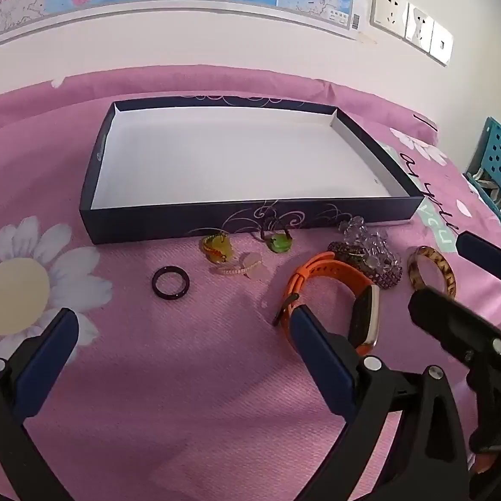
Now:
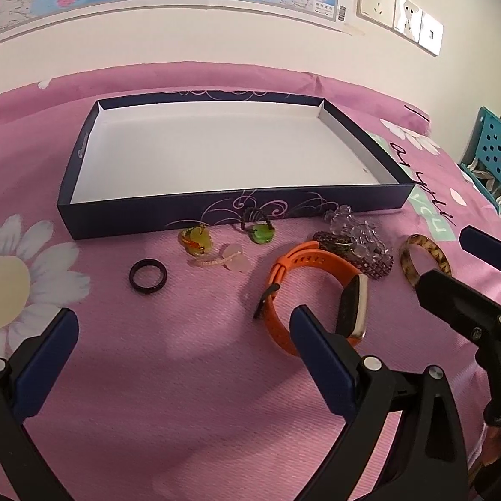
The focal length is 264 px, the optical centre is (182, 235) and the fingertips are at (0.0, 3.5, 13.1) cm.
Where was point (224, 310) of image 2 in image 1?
[245, 317]
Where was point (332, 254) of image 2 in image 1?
[346, 264]
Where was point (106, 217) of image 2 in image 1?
[128, 223]
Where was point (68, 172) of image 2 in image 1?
[88, 176]
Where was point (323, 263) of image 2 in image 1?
[338, 273]
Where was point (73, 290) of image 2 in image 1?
[95, 296]
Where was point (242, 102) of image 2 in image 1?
[257, 109]
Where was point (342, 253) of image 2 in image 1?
[355, 264]
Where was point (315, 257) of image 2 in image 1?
[331, 268]
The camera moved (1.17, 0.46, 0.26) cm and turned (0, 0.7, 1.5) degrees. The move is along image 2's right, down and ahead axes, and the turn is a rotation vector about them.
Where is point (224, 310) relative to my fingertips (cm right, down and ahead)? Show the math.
Match in image 1: (245, 317)
Lens distortion: small
Without the rotation = (245, 317) rotated by (0, -0.7, -1.5) degrees = (244, 315)
Parallax in x = 244 - 224 = 20 px
Pixels from centre = 244 - 182 = 62 px
Depth = (focal length * move right - pixels from centre * move ahead) / parallax = (264 * 1.17 - 62 * 0.26) / 20 = (308.88 - 16.12) / 20 = 292.76 / 20 = 14.6 cm
Right of the camera = (x - centre x) * depth / focal length = (224 - 182) * 14.6 / 264 = 2.3 cm
Down from the camera = (y - centre y) * depth / focal length = (310 - 235) * 14.6 / 264 = 4.1 cm
From the fingertips = (right, down, depth) - fingertips = (2.3, 4.1, 14.6) - (0.0, 3.5, 13.1) = (2.3, 0.6, 1.5) cm
Between the fingers? maybe
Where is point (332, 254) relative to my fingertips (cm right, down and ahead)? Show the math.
Match in image 1: (346, 264)
Lens distortion: too large to triangulate
Depth by eye ≈ 14.1 cm
Right of the camera ≈ 9.0 cm
Down from the camera ≈ 1.1 cm
From the fingertips = (right, down, depth) - fingertips = (9.0, 1.1, 14.1) - (0.0, 3.5, 13.1) = (9.0, -2.4, 1.0) cm
Between the fingers? no
